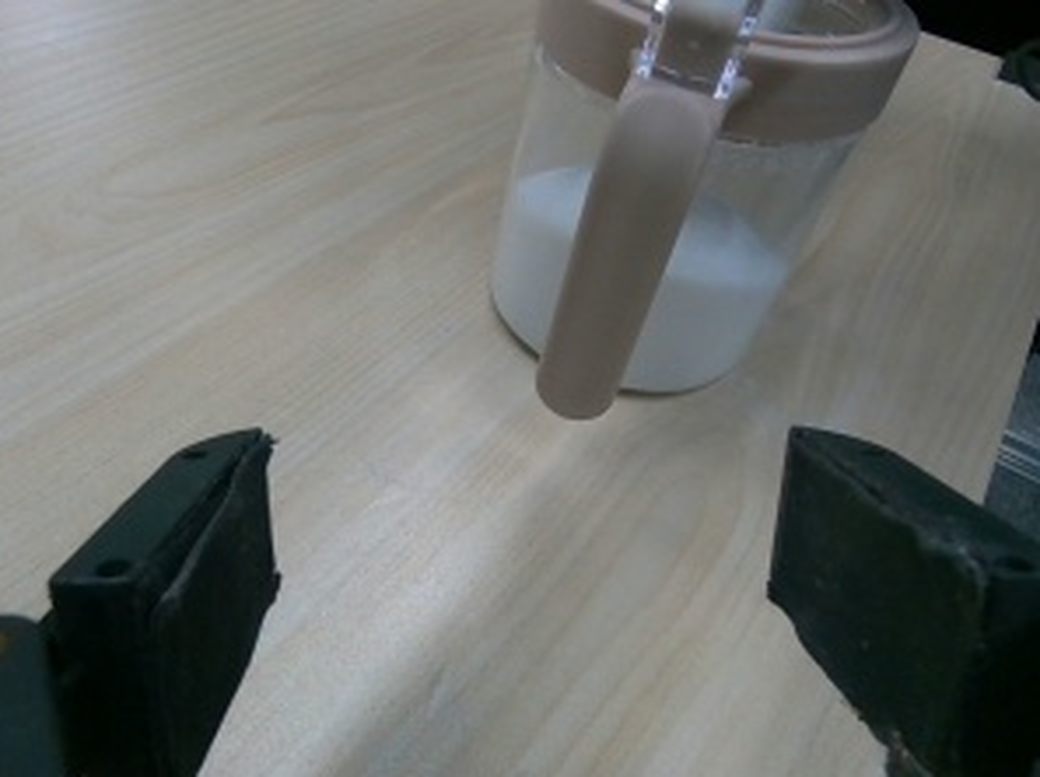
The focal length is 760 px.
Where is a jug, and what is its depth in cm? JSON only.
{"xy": [705, 99], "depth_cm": 12.8}
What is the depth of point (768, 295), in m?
0.198
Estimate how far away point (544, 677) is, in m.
0.152
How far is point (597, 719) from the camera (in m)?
0.147
